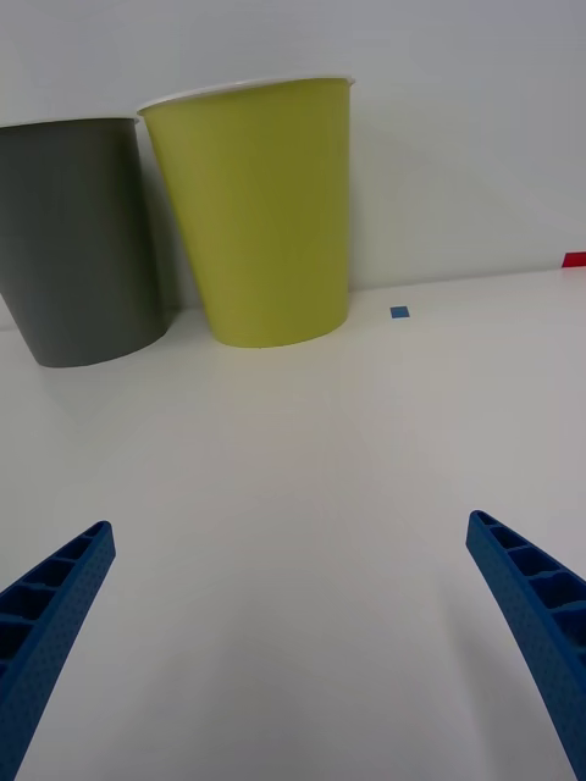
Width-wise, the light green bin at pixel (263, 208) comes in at 6.6 in.
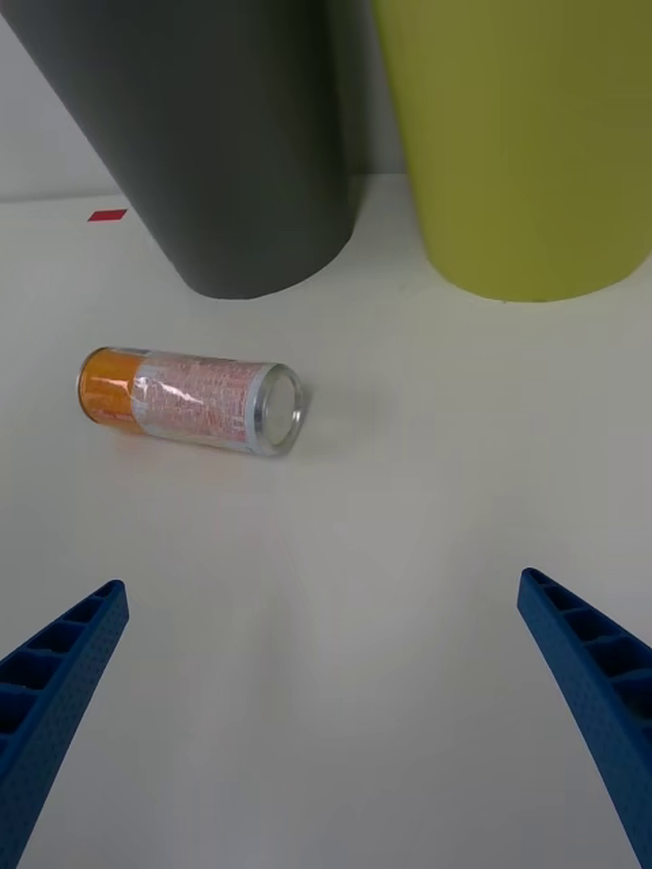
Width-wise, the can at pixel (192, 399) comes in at 2.0 in.
